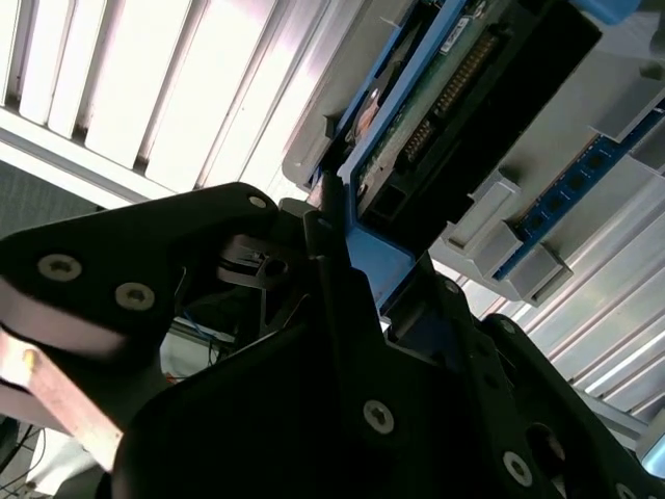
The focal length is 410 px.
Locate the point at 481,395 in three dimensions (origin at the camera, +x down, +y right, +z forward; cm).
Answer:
(2.8, 2.8, 7.7)

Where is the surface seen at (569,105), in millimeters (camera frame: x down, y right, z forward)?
(-81, 137, 234)

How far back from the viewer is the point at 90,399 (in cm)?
6.1

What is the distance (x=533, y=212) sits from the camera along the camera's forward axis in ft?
0.864

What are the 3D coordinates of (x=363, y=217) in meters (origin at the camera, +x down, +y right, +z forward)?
(-0.008, 0.009, 0.114)

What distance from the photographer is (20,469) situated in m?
1.742

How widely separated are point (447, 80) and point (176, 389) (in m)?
0.091

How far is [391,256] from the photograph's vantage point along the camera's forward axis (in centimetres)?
11.4

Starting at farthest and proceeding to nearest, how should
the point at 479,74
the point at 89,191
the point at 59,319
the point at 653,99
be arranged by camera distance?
1. the point at 89,191
2. the point at 653,99
3. the point at 479,74
4. the point at 59,319

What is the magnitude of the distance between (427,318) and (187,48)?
20.7cm

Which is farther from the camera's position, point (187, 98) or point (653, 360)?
point (653, 360)

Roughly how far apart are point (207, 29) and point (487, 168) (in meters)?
0.191

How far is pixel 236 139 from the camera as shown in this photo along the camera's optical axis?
0.257m

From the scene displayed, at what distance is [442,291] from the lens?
0.369ft

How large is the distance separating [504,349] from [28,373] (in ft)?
0.339

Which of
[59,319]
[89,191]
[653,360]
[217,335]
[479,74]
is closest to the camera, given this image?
[59,319]

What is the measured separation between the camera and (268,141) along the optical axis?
0.257 meters

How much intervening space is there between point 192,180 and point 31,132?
0.333 feet

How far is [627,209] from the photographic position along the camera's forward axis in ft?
0.911

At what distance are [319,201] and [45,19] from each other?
0.685ft

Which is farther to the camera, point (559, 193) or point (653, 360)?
point (653, 360)

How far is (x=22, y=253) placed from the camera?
0.216ft

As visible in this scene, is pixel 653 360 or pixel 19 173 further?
pixel 19 173
